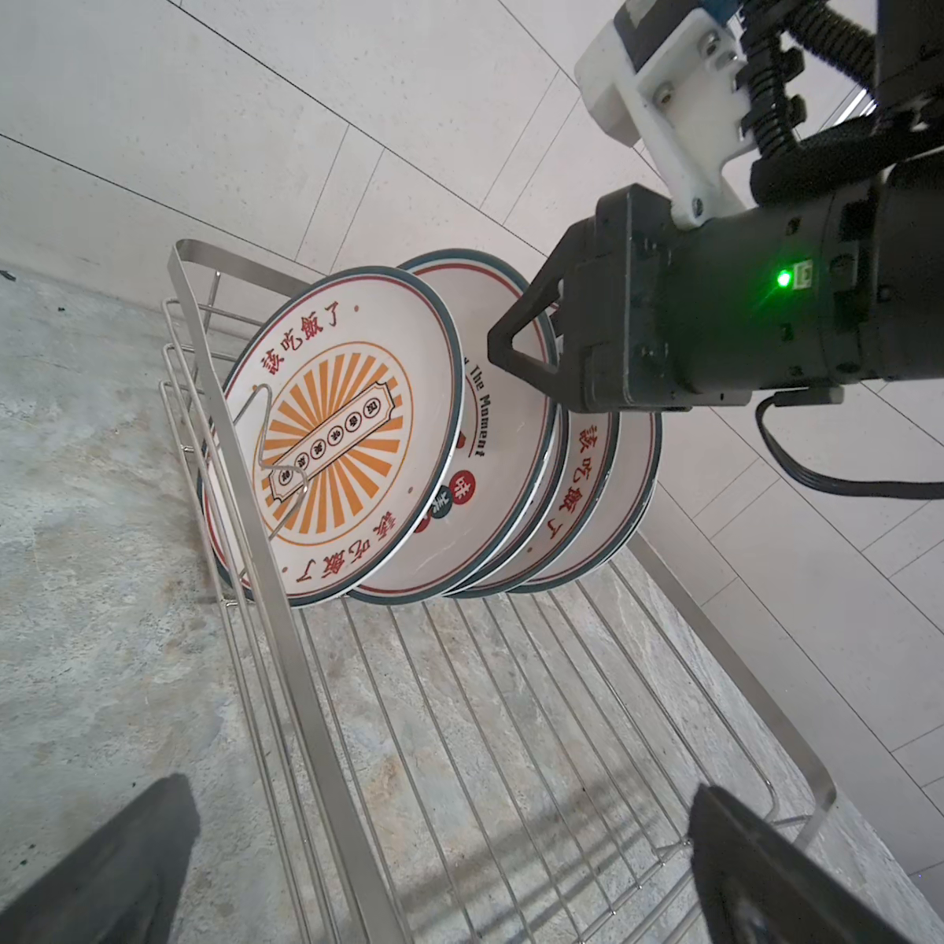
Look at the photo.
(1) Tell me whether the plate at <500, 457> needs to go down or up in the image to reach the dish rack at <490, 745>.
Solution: down
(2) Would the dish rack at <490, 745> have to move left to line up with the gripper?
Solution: Yes.
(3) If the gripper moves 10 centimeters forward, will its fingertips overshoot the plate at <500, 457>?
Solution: No.
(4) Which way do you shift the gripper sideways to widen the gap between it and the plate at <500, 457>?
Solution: left
